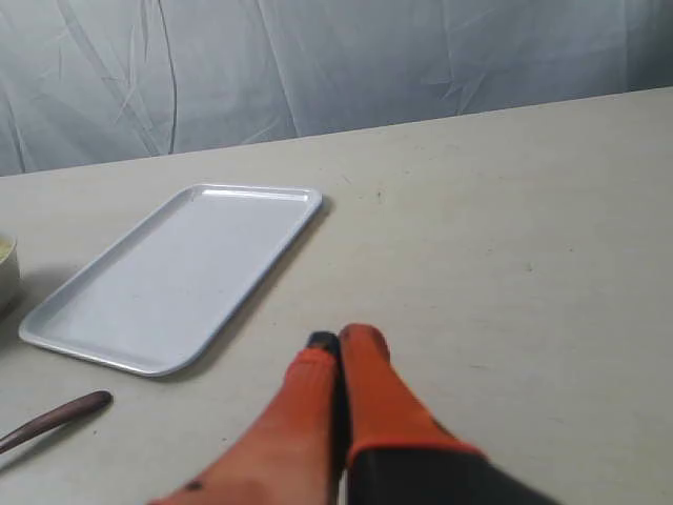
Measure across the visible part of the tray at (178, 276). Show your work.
Physical span ≈ 25.9 cm
Opposite edges: (83, 359), (295, 188)
Apparent span = √((295 − 83)² + (359 − 188)²) = 272 px
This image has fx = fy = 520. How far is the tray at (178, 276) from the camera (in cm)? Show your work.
Distance = focal length × physical span / apparent span = 520 × 25.9 / 272 = 49.5 cm
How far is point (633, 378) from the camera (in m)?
0.30
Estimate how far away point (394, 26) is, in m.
0.70
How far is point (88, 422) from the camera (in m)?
0.36
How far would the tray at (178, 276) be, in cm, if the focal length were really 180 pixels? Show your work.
Distance = focal length × physical span / apparent span = 180 × 25.9 / 272 = 17.1 cm
